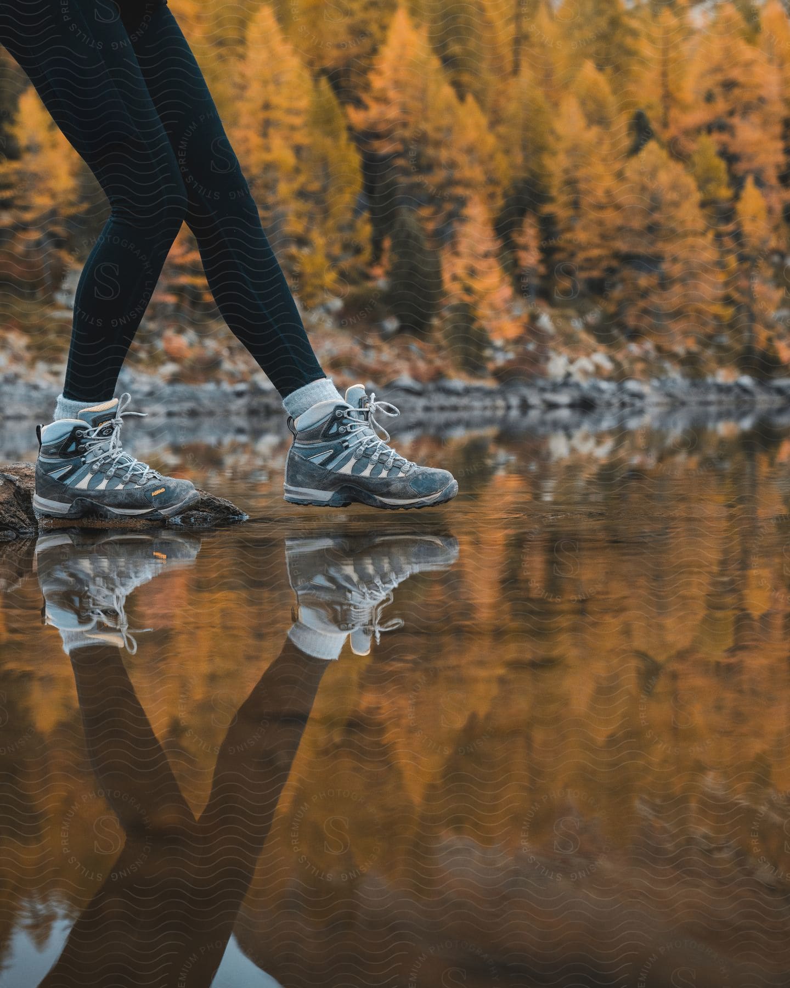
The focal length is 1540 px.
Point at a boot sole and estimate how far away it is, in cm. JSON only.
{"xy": [365, 498], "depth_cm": 254.3}
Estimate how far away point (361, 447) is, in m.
2.525
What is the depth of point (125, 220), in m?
2.421
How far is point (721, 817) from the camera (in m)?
1.445
